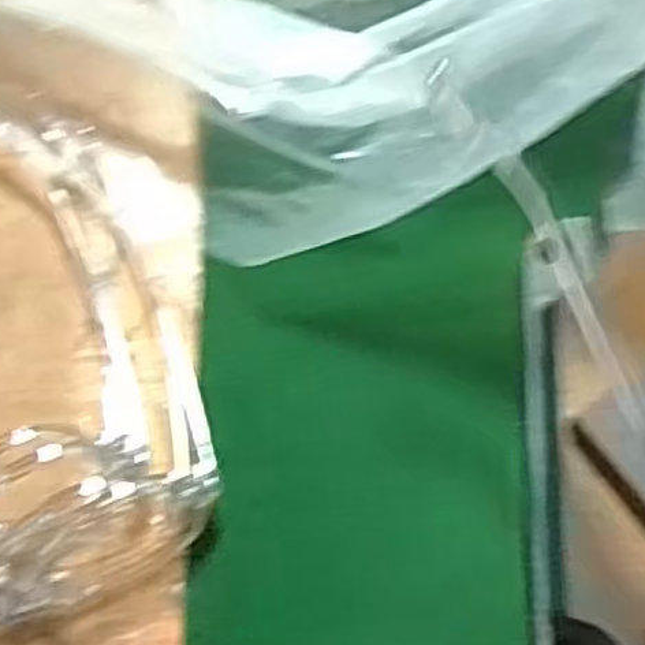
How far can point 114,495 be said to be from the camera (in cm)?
26.9

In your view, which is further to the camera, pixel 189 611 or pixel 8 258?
pixel 8 258

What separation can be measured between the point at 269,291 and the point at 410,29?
92 mm

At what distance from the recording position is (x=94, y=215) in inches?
12.87

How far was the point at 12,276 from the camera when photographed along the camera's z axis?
12.98 inches

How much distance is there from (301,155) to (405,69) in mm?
40

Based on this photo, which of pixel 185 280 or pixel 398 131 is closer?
pixel 398 131

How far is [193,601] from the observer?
29.9cm

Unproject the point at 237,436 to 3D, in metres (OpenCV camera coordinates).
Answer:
(-0.028, 0.038, 0.311)

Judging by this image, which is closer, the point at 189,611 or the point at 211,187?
the point at 189,611

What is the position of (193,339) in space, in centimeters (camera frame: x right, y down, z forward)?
(-4.4, 0.6, 31.8)

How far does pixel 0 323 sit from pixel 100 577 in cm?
9.6

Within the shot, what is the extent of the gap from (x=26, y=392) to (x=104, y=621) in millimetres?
82

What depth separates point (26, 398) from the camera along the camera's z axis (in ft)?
1.04

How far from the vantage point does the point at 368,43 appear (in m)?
0.31

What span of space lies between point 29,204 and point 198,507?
5.00 inches

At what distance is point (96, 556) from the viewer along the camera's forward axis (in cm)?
30.2

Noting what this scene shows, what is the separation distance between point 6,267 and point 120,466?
0.309ft

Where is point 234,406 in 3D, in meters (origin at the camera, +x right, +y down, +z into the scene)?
(-0.029, 0.028, 0.314)

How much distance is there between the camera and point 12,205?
33.9 cm

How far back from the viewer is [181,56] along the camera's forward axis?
305 millimetres
